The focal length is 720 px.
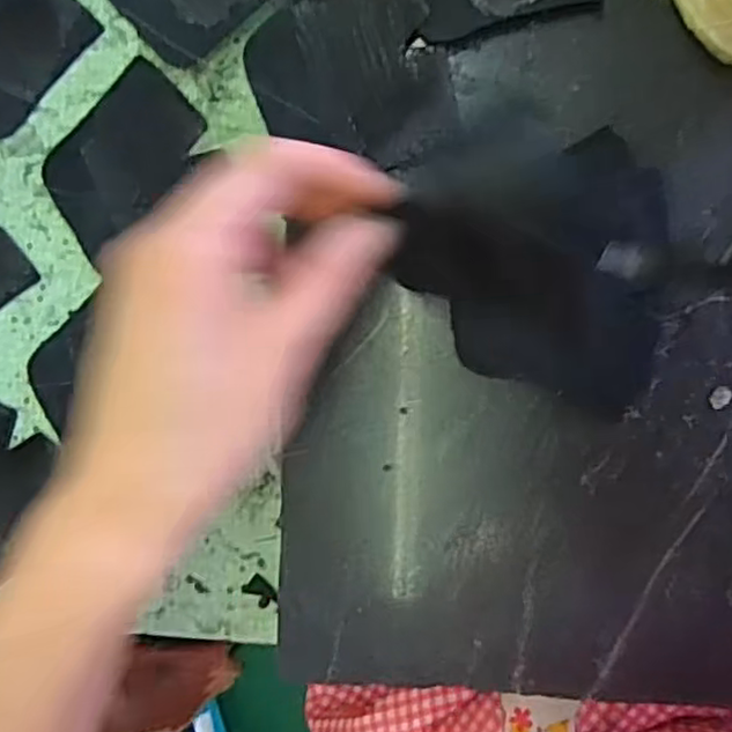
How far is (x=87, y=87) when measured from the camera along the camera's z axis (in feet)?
1.09

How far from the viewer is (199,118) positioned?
0.32 meters

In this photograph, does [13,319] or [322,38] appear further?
[13,319]

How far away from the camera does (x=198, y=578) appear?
1.121 ft

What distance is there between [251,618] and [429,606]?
0.09m

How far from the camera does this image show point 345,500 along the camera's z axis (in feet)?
1.00

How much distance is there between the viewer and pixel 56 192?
0.34 meters

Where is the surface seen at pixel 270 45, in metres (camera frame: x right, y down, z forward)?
(-0.038, -0.131, 0.291)

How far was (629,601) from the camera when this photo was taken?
288 millimetres

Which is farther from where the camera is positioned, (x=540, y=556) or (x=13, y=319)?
(x=13, y=319)

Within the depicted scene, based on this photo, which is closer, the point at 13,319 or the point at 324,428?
the point at 324,428

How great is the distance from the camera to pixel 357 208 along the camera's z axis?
23.6cm

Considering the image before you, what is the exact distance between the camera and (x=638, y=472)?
28.2 centimetres

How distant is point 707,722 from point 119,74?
0.42 meters

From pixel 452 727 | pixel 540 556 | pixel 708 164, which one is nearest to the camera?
pixel 708 164

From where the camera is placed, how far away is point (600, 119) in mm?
271

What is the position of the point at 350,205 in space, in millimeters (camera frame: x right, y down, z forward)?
(-4, -53, 234)

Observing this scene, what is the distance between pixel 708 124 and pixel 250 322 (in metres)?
0.19

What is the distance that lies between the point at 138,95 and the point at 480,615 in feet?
0.88

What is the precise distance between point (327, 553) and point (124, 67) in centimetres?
23.2

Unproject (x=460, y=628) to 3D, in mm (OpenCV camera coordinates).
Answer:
(40, 106, 299)

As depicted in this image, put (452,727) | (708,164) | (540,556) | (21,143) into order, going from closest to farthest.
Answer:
(708,164) → (540,556) → (21,143) → (452,727)

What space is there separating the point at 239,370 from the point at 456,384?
9.9 centimetres
